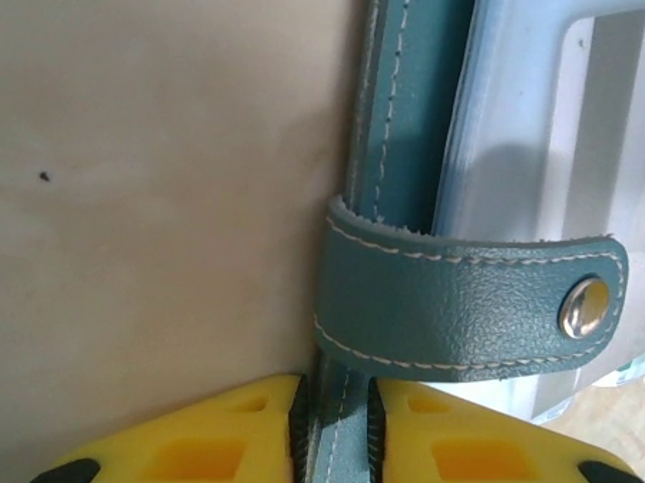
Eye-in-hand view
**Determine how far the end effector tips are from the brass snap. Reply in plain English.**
Straight-line range from the fingertips to the brass snap: 4.2 cm.

